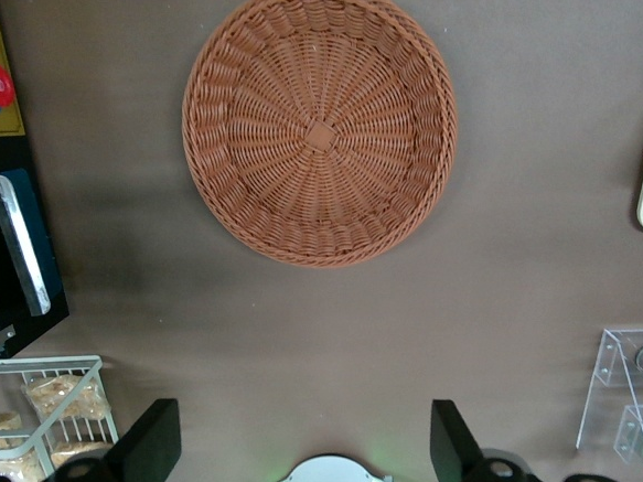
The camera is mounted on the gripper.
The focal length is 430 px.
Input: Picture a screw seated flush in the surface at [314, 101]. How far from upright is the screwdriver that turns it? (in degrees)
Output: 1
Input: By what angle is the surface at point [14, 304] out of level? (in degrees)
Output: 90
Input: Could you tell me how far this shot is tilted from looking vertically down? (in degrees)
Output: 19
